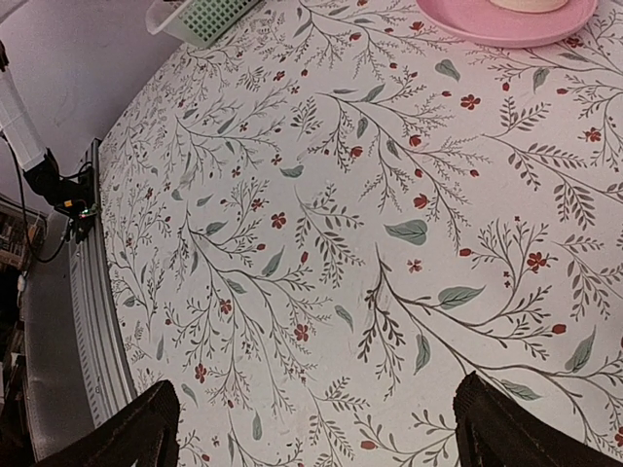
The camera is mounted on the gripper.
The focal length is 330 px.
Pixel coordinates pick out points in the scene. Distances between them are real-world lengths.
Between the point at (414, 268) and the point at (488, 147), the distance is 11.0 centimetres.
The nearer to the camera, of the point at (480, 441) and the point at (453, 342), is the point at (480, 441).
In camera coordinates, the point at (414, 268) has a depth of 22.8 centimetres.
